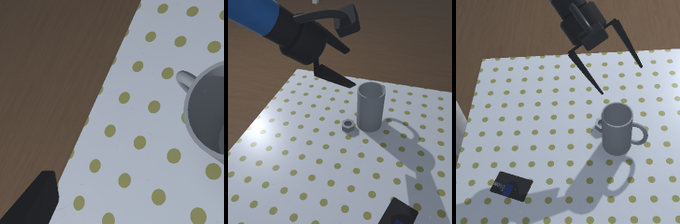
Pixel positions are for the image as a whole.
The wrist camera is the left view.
In camera coordinates, the spot at pixel (40,106) has a depth of 1.40 m.
When the spot at pixel (135,184) and the spot at pixel (99,13) are compared by distance to the camera, the closer is the spot at pixel (135,184).
Of the spot at pixel (127,100) and the spot at pixel (27,114), the one sitting further away is the spot at pixel (27,114).
The spot at pixel (141,151) sits 0.31 m from the camera.
The distance between the lens and the spot at pixel (137,69) is 0.35 m.
The distance from the spot at pixel (99,13) to the spot at pixel (127,100) is 1.16 m.
